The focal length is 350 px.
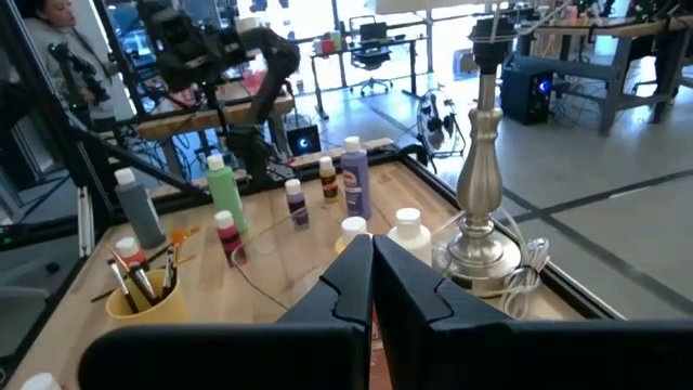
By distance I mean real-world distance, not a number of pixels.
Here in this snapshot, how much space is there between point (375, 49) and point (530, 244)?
386.4cm

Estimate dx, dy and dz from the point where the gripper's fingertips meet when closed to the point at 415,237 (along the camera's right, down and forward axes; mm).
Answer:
(67, 29, 277)

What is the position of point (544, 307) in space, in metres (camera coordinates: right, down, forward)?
(0.250, 0.141, 0.438)

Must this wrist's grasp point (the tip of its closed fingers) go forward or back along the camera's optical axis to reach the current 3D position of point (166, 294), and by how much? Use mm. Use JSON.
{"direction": "forward", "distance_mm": 332}

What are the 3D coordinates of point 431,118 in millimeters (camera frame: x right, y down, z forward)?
(635, -552, 2569)

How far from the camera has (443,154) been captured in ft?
8.659

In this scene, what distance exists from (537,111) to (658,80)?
861 mm

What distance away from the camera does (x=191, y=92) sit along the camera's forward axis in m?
1.959

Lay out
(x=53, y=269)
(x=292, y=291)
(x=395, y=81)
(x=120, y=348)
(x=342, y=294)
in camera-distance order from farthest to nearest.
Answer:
(x=395, y=81)
(x=53, y=269)
(x=292, y=291)
(x=342, y=294)
(x=120, y=348)

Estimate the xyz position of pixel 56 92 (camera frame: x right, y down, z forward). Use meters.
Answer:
(-0.551, -0.195, 0.670)

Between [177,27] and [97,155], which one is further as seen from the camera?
[97,155]

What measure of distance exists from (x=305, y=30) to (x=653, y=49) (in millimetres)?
2892

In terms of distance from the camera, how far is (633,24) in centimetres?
248.2

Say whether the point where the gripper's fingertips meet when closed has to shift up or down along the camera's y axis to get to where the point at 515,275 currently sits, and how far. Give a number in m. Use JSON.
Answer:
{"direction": "down", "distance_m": 0.088}

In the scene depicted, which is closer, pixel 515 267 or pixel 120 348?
pixel 120 348

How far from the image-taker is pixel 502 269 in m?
0.469

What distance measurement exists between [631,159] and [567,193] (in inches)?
28.16

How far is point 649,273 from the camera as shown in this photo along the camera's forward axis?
1545 millimetres

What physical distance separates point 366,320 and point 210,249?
2.210ft

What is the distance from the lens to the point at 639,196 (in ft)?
6.774

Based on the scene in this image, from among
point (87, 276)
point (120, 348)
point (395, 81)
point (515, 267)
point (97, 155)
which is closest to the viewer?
point (120, 348)

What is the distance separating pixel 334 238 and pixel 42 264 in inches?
88.62

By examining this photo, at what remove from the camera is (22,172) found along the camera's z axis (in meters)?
2.610

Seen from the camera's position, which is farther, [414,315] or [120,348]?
[414,315]

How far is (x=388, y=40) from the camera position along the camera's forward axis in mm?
3771

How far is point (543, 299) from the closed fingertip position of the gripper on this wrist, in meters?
0.434

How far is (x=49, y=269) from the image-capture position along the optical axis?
199.2 centimetres
